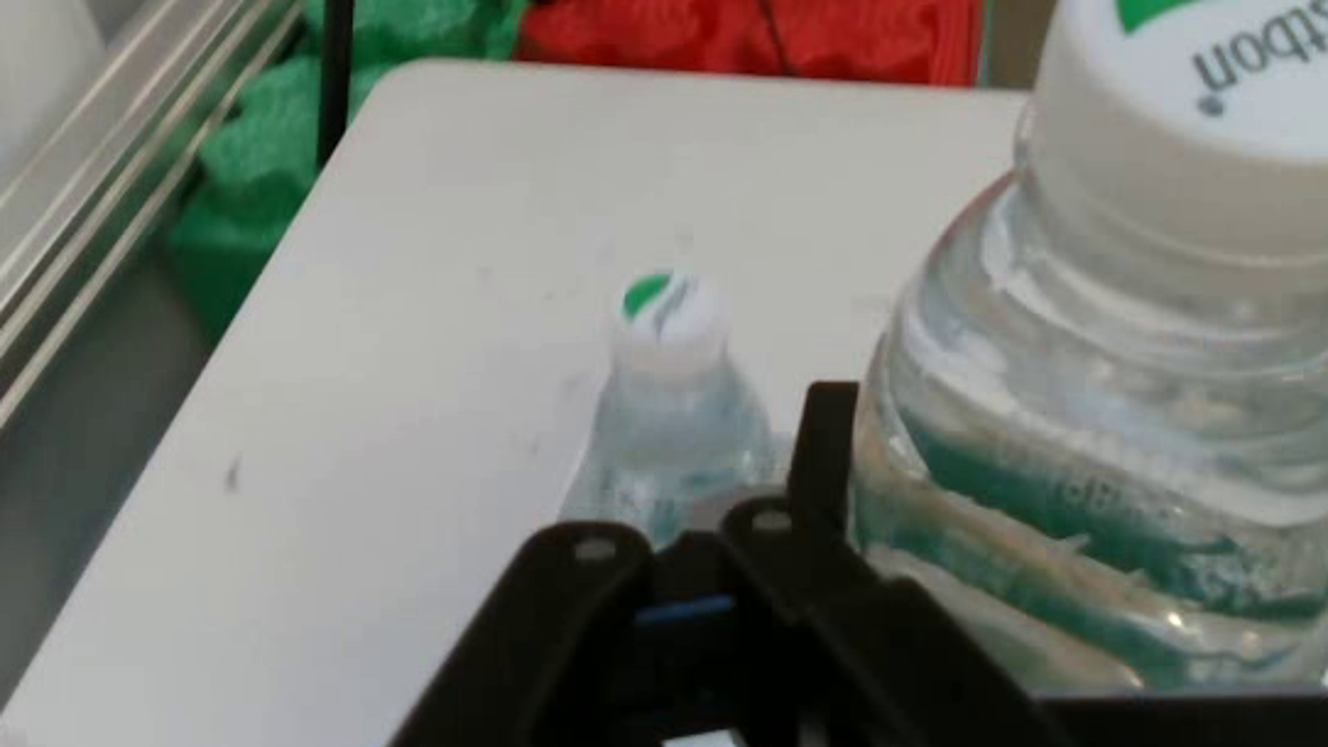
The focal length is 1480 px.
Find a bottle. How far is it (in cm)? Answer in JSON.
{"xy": [682, 439], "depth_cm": 42.9}
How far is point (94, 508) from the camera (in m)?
0.957
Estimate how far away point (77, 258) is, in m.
0.785
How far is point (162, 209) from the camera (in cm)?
86.4
